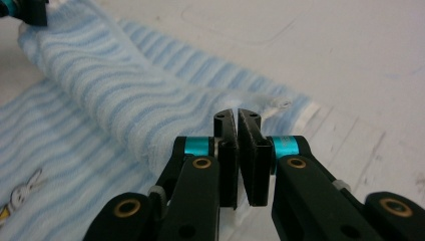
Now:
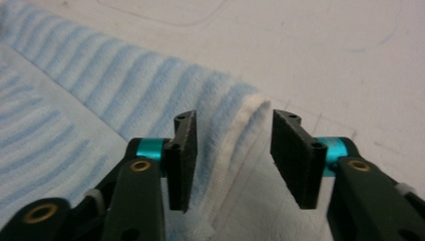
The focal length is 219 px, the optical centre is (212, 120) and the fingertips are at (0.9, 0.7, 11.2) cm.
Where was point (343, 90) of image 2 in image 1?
[377, 103]
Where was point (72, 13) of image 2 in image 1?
[164, 27]
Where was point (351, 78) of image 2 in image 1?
[384, 95]
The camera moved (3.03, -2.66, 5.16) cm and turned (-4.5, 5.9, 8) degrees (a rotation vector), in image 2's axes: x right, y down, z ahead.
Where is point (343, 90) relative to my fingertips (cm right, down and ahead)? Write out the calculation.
Match in image 1: (377, 103)
Lens distortion: small
Corrected for the turn = (377, 103) rotated by (4.5, -5.9, -8) degrees = (341, 67)
Parallax in y = 67 - 90 = -23 px
Pixels from centre = 67 - 120 = -53 px
Depth = (focal length * move down - pixels from centre * move ahead) / parallax = (219 * (-2.66) - (-53) * 5.16) / (-23) = (-582.54 - (-273.48)) / (-23) = -309.06 / (-23) = 13.4 cm
Right of the camera = (x - centre x) * depth / focal length = (343 - 212) * 13.4 / 219 = 8.0 cm
Down from the camera = (y - centre y) * depth / focal length = (90 - 120) * 13.4 / 219 = -1.8 cm
Offset = (right, down, depth) - fingertips = (8.0, -1.8, 13.4) - (0.9, 0.7, 11.2) = (7.1, -2.5, 2.2) cm
Between the fingers? no
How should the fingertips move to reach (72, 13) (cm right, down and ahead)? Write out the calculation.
Match in image 1: (164, 27)
Lens distortion: small
Corrected for the turn = (164, 27) rotated by (4.5, -5.9, -8) degrees = (123, 12)
Parallax in x = 123 - 72 = 51 px
Pixels from centre = 123 - 212 = -89 px
Depth = (focal length * move right - pixels from centre * move ahead) / parallax = (219 * 3.03 - (-89) * 5.16) / 51 = (663.57 - (-459.24)) / 51 = 1122.81 / 51 = 22.0 cm
Right of the camera = (x - centre x) * depth / focal length = (72 - 212) * 22.0 / 219 = -14.1 cm
Down from the camera = (y - centre y) * depth / focal length = (13 - 120) * 22.0 / 219 = -10.7 cm
Offset = (right, down, depth) - fingertips = (-14.1, -10.7, 22.0) - (0.9, 0.7, 11.2) = (-15.0, -11.4, 10.8) cm
Between the fingers? no
